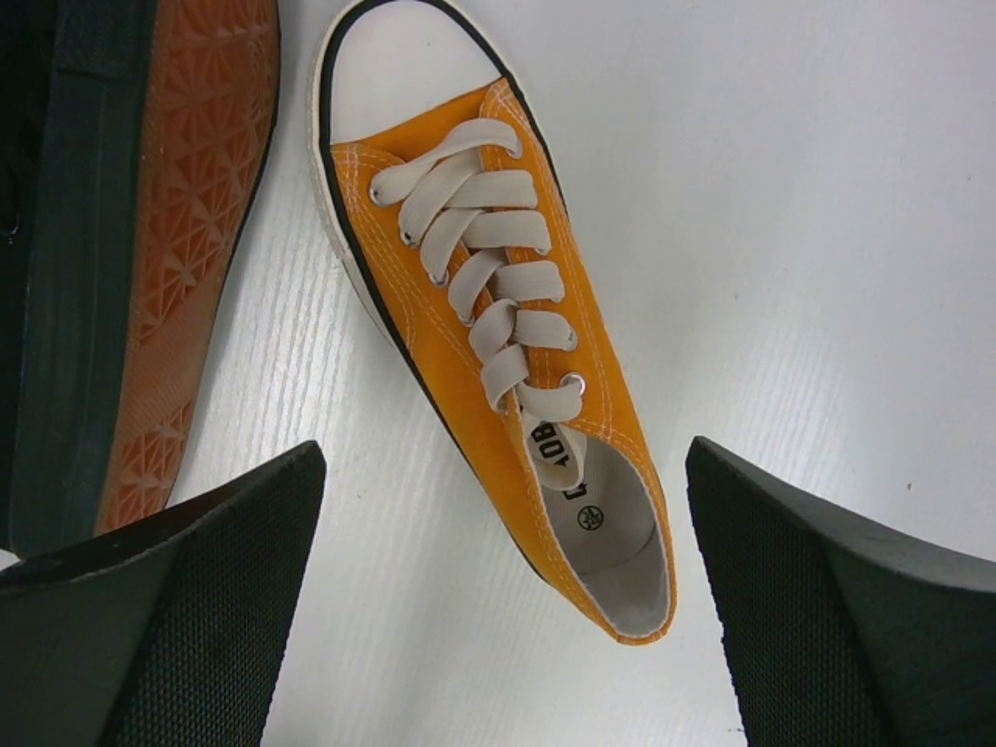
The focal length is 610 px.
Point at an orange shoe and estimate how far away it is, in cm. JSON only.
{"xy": [498, 343], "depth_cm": 19.8}
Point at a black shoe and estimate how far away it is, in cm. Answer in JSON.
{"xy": [140, 263], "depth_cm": 16.8}
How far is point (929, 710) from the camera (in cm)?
6.5
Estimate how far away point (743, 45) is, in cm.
25.4
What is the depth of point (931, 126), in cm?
27.3
